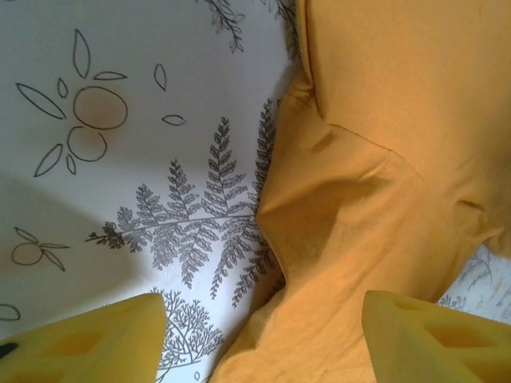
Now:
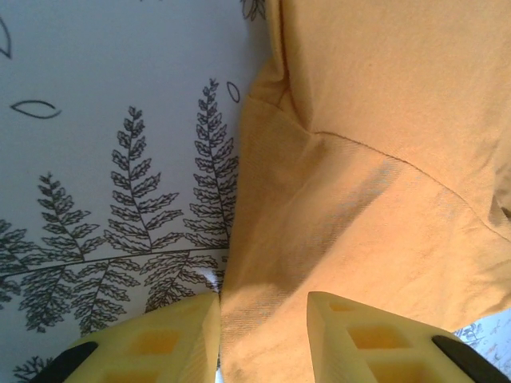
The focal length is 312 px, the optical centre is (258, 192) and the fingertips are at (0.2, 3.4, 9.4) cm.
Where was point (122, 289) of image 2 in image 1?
[208, 242]
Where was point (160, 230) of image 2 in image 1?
[233, 200]
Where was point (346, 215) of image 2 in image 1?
[347, 194]
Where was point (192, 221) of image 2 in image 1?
[253, 194]
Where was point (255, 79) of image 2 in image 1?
[292, 83]
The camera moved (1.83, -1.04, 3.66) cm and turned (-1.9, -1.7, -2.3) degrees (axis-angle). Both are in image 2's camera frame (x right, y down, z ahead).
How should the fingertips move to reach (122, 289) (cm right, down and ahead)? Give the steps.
Match in image 1: (208, 242)
Lens distortion: small
Without the rotation = (208, 242) rotated by (1.9, 1.7, 2.3) degrees = (216, 229)
Shift in x = 216 - 122 = 94 px
Pixels from centre = 216 - 258 = -42 px
Depth = (focal length · move right - pixels from centre · move ahead) / shift = (312 · 1.83 - (-42) · 3.66) / 94 = (570.96 - (-153.72)) / 94 = 724.68 / 94 = 7.7 cm
Right of the camera = (x - centre x) · depth / focal length = (122 - 258) · 7.7 / 312 = -3.4 cm
Down from the camera = (y - centre y) · depth / focal length = (289 - 192) · 7.7 / 312 = 2.4 cm
From the fingertips = (right, down, depth) - fingertips = (-3.4, 2.4, 7.7) - (0.2, 3.4, 9.4) = (-3.6, -1.0, -1.7) cm
Between the fingers? maybe
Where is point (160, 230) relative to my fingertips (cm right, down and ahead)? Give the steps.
Match in image 1: (233, 200)
Lens distortion: small
Without the rotation = (233, 200) rotated by (1.9, 1.7, 2.3) degrees = (242, 189)
Shift in x = 242 - 160 = 82 px
Pixels from centre = 242 - 258 = -16 px
Depth = (focal length · move right - pixels from centre · move ahead) / shift = (312 · 1.83 - (-16) · 3.66) / 82 = (570.96 - (-58.56)) / 82 = 629.52 / 82 = 7.7 cm
Right of the camera = (x - centre x) · depth / focal length = (160 - 258) · 7.7 / 312 = -2.4 cm
Down from the camera = (y - centre y) · depth / focal length = (230 - 192) · 7.7 / 312 = 0.9 cm
From the fingertips = (right, down, depth) - fingertips = (-2.4, 0.9, 7.7) - (0.2, 3.4, 9.4) = (-2.6, -2.5, -1.7) cm
Between the fingers? no
